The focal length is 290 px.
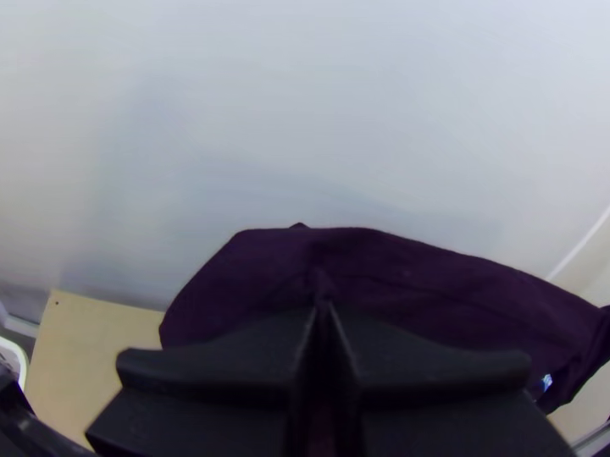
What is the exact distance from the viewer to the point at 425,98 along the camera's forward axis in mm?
340

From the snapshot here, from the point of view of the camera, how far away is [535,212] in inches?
21.42

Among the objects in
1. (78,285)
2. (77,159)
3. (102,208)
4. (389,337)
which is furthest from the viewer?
(78,285)

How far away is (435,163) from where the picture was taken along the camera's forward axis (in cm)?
41.9

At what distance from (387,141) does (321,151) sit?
0.094 metres

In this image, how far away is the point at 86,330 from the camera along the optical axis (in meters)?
0.379

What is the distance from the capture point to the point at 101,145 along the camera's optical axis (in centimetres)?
30.7

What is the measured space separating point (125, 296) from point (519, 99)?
83.0 cm

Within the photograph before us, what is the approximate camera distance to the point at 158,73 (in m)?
0.265

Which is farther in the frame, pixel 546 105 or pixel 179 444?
pixel 546 105

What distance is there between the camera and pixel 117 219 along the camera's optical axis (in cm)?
40.4

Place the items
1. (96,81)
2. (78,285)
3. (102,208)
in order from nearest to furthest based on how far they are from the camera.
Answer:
(96,81) < (102,208) < (78,285)

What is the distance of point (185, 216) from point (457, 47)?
18.08 inches

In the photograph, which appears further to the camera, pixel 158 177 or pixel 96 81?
pixel 158 177

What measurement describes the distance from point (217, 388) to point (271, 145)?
0.355m

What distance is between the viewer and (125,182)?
360mm

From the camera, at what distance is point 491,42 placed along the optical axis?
0.277 meters

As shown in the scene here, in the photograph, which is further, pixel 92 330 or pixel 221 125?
pixel 92 330

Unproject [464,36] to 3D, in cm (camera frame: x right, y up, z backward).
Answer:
(20.0, 25.0, -27.4)

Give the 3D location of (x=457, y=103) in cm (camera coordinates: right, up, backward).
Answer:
(21.3, 17.9, -34.6)

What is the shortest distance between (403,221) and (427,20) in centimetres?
33.9

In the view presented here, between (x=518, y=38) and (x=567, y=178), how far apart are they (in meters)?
0.408

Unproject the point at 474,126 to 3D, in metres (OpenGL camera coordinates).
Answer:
(0.256, 0.158, -0.373)
